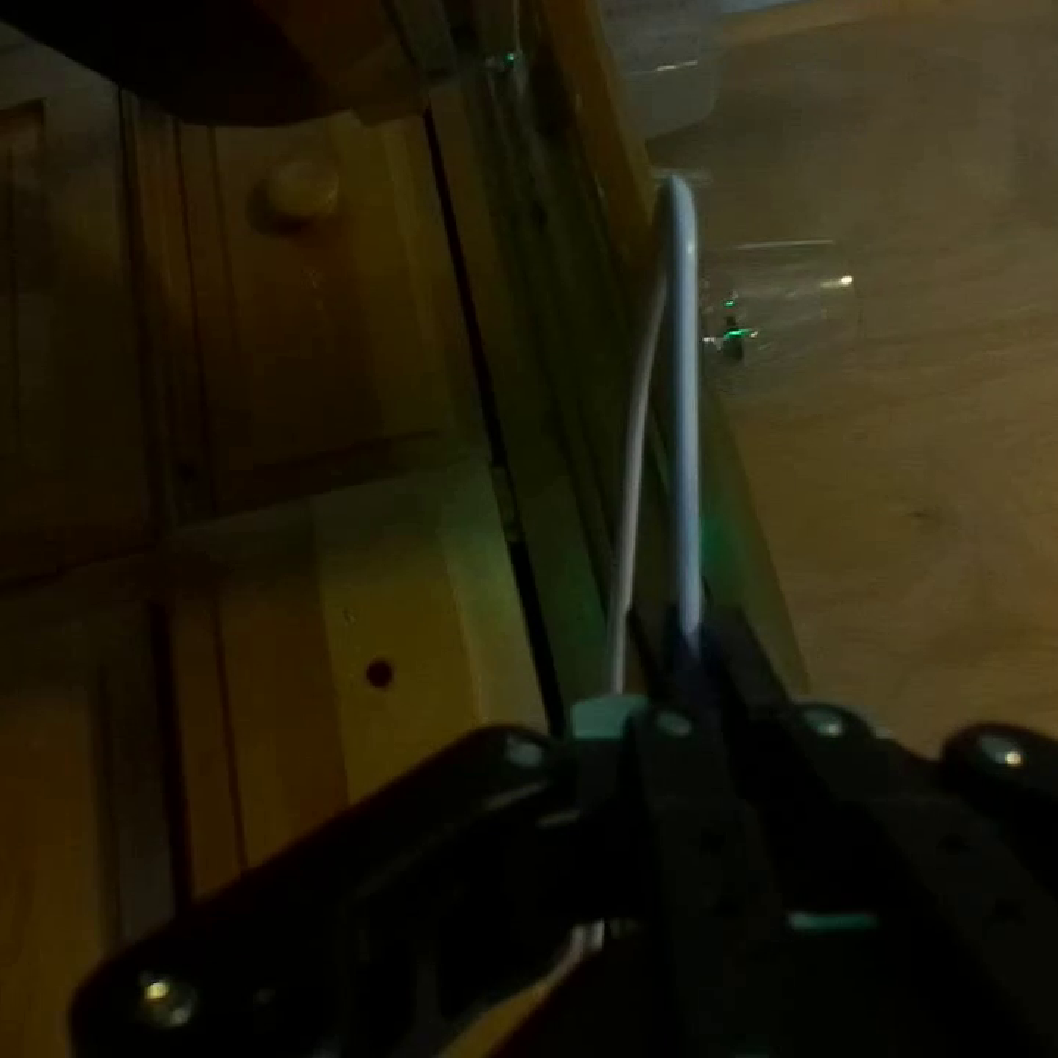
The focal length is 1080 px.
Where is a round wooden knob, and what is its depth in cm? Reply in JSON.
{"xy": [301, 185], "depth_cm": 62.9}
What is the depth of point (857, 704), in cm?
83.6
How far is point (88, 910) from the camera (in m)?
0.498
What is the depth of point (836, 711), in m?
0.130
